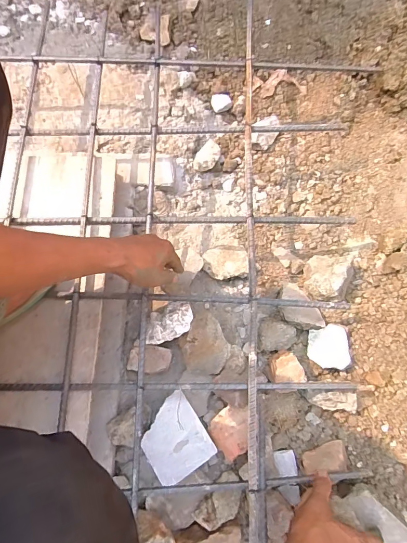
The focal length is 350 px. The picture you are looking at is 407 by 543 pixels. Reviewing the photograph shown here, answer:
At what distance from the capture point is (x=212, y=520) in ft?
1.711

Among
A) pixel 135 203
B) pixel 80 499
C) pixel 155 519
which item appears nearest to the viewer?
pixel 80 499

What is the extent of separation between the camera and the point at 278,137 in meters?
0.777

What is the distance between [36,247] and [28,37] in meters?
0.745

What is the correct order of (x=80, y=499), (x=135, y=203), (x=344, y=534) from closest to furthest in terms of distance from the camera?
1. (x=80, y=499)
2. (x=344, y=534)
3. (x=135, y=203)

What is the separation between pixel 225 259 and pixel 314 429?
1.088ft

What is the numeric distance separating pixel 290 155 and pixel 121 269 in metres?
0.519

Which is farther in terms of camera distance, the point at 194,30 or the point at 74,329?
the point at 194,30

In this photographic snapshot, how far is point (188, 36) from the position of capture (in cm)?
82.9

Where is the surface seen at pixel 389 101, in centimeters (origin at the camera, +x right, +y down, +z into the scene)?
(38.4, -35.1, 72.3)

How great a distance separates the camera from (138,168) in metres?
0.708

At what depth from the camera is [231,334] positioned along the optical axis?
0.654 meters

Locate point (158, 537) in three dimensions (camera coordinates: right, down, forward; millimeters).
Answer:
(-63, 372, 492)

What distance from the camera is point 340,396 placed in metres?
0.546

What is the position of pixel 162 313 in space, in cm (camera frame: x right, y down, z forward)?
(-6.9, 7.1, 59.2)

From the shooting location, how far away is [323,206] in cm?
72.0

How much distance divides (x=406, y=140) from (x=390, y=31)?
21.6cm

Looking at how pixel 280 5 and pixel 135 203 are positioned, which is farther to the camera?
pixel 280 5

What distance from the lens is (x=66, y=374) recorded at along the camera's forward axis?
54.4 centimetres

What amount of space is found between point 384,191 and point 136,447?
641 mm

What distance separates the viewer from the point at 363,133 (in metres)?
0.750

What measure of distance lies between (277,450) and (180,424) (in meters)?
0.170
